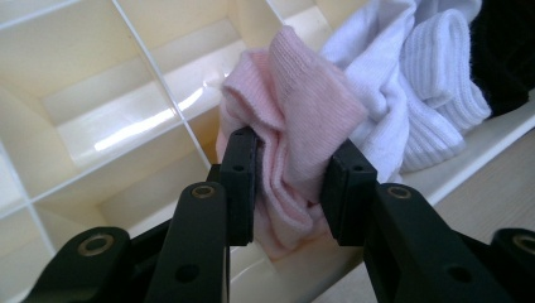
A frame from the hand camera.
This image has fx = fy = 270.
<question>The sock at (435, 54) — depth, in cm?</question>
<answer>9.3 centimetres.</answer>
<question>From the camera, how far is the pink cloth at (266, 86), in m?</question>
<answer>0.094 metres.</answer>
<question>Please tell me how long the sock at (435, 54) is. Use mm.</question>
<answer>40 millimetres.</answer>
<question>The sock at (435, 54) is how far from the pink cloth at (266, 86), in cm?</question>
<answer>5.9 centimetres.</answer>
